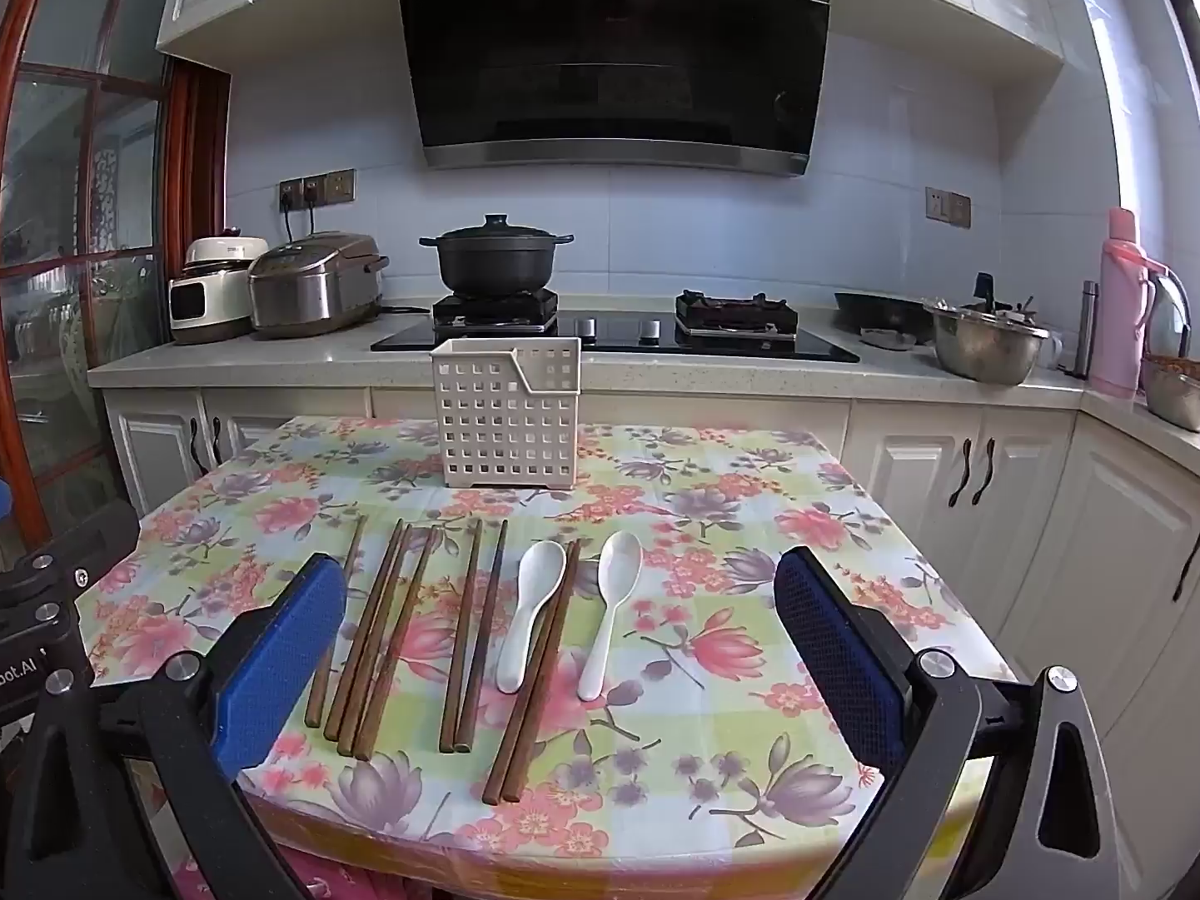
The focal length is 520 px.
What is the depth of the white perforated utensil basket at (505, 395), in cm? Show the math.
Real size ≈ 14.0 cm
Edges: (437, 413), (576, 413)
Size in the image = 576 − 437 = 139 px
Distance = focal length × real size / size in the image = 520 × 14.0 / 139 = 52.4 cm
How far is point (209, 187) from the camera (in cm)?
117.3
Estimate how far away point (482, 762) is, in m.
0.22
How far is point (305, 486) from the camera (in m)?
0.54
